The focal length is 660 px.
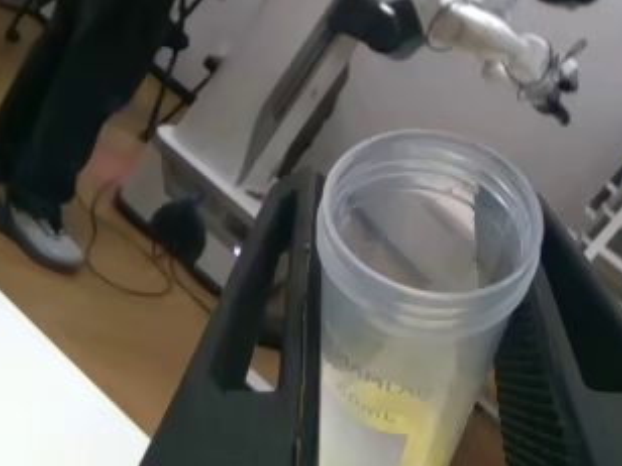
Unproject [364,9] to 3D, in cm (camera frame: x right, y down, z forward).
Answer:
(15.2, -62.8, 182.2)

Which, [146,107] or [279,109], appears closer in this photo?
[279,109]

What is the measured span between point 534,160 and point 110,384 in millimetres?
2197

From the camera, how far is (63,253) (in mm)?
1673

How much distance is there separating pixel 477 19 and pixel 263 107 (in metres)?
0.676

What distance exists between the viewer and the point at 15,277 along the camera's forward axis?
1.582 m

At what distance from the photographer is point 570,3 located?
5.791 feet

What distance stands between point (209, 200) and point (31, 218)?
539mm

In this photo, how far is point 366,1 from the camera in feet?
5.956

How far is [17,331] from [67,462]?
3.80 inches

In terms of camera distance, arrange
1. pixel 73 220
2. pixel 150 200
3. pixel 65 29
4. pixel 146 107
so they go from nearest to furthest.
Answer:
pixel 65 29
pixel 73 220
pixel 150 200
pixel 146 107

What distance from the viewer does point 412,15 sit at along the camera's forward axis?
6.000 ft

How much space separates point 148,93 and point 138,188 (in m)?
1.315

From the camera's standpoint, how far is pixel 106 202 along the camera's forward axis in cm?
212.3

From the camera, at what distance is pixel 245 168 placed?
204.7 cm

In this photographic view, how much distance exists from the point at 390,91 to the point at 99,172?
58.93 inches

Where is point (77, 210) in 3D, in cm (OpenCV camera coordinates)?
(-68.8, -6.7, 198.6)

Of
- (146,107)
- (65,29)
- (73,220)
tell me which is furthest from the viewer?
(146,107)

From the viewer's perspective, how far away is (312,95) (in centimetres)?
202.5

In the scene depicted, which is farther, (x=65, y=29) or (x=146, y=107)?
(x=146, y=107)

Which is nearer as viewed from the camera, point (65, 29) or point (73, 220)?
point (65, 29)

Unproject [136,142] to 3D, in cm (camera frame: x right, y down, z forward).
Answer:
(-69.9, -36.7, 268.1)

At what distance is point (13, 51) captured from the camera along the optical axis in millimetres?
2737
